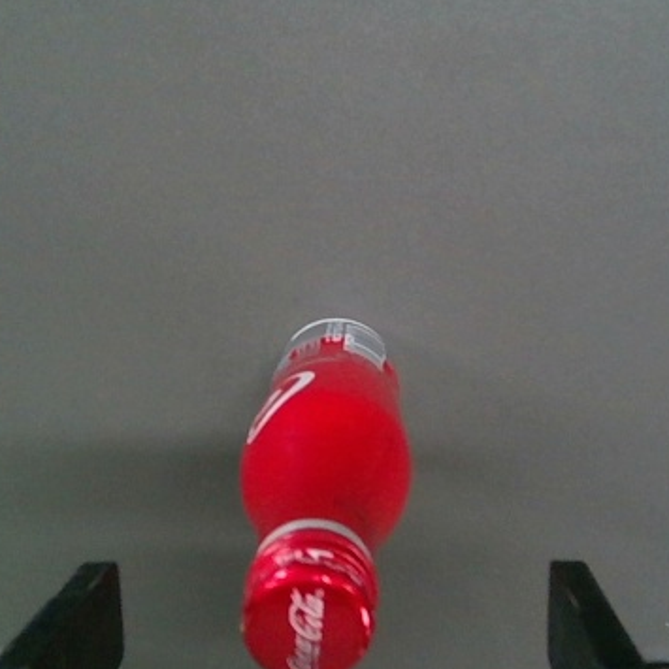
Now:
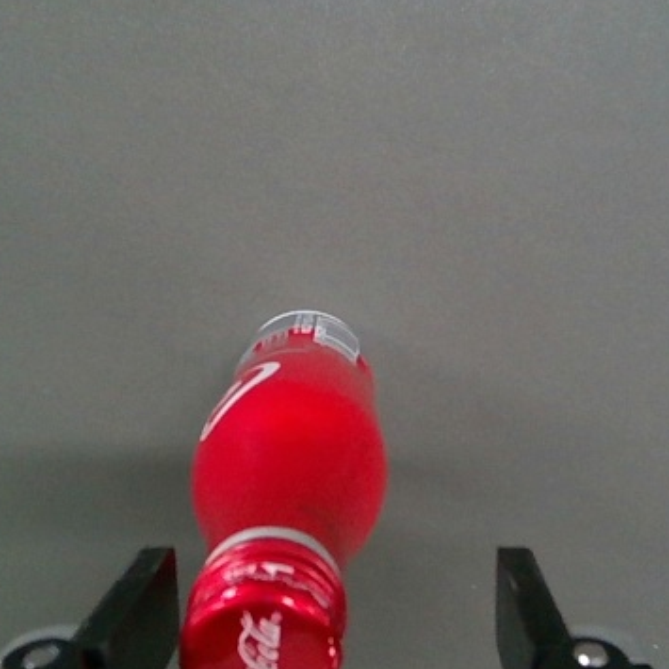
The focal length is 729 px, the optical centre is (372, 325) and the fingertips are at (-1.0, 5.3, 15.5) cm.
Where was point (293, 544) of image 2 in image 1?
[331, 533]
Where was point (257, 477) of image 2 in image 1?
[298, 476]
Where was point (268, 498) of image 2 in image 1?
[309, 494]
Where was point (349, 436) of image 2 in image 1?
[377, 437]
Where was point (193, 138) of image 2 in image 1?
[228, 163]
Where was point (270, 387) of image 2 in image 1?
[307, 395]
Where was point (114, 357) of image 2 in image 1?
[163, 363]
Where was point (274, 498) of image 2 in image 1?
[314, 494]
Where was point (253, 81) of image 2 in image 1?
[282, 110]
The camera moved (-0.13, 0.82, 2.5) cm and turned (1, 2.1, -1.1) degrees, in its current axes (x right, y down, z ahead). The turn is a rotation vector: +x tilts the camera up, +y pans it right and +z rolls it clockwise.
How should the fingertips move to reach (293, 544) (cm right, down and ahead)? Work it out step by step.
Same point in image 1: (331, 533)
Lens distortion: small
Corrected for the turn = (331, 533) rotated by (-1, -2.1, 1.1) degrees = (300, 546)
Disparity in x = 300 - 293 = 7 px, too small to triangulate
Depth ≈ 12.7 cm
Right of the camera = (x - centre x) * depth / focal length = (293 - 372) * 12.7 / 729 = -1.4 cm
Down from the camera = (y - centre y) * depth / focal length = (544 - 325) * 12.7 / 729 = 3.8 cm
From the fingertips = (right, down, depth) - fingertips = (-1.4, 3.8, 12.7) - (-1.0, 5.3, 15.5) = (-0.4, -1.5, -2.8) cm
Between the fingers? no
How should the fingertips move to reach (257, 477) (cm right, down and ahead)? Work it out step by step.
Same point in image 1: (298, 476)
Lens distortion: small
Corrected for the turn = (298, 476) rotated by (-1, -2.1, 1.1) degrees = (268, 488)
Disparity in x = 268 - 257 = 11 px
Pixels from centre = 268 - 372 = -104 px
Depth = (focal length * move right - pixels from centre * move ahead) / disparity = (729 * (-0.13) - (-104) * 2.5) / 11 = (-94.77 - (-260)) / 11 = 165.23 / 11 = 15.0 cm
Right of the camera = (x - centre x) * depth / focal length = (257 - 372) * 15.0 / 729 = -2.4 cm
Down from the camera = (y - centre y) * depth / focal length = (477 - 325) * 15.0 / 729 = 3.1 cm
From the fingertips = (right, down, depth) - fingertips = (-2.4, 3.1, 15.0) - (-1.0, 5.3, 15.5) = (-1.4, -2.2, -0.5) cm
Between the fingers? no
